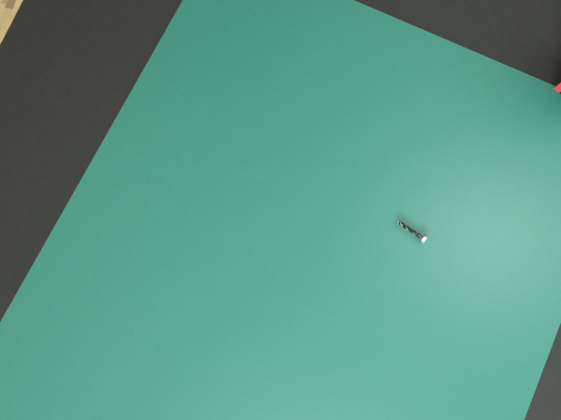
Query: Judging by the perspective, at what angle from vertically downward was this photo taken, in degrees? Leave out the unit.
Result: 10
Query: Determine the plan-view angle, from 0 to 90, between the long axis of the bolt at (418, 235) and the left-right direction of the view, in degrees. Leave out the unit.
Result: 35
